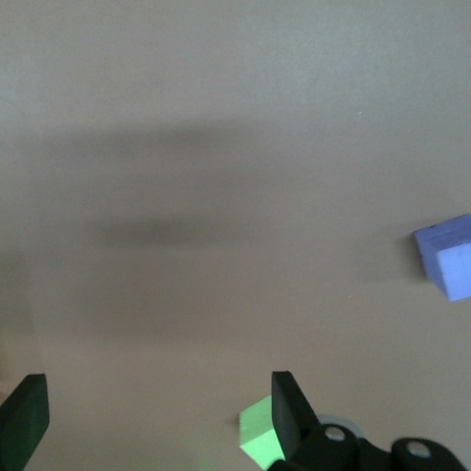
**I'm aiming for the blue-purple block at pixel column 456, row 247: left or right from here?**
right

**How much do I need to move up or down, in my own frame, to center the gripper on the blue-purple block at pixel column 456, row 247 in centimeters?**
2.6 cm up

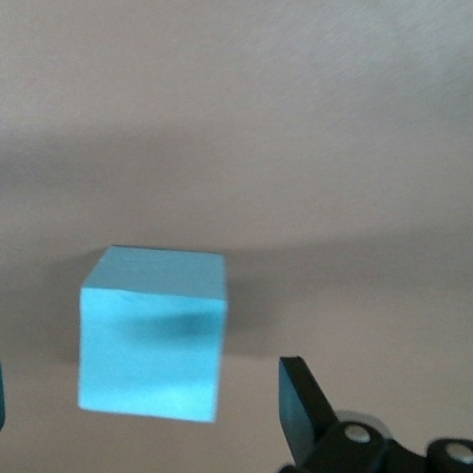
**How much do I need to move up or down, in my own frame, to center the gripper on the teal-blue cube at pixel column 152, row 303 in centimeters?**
0.9 cm up

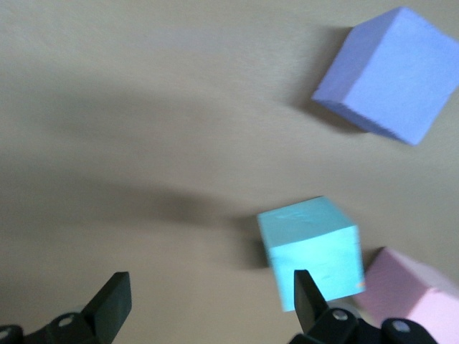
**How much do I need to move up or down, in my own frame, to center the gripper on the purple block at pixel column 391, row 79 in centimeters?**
11.6 cm up

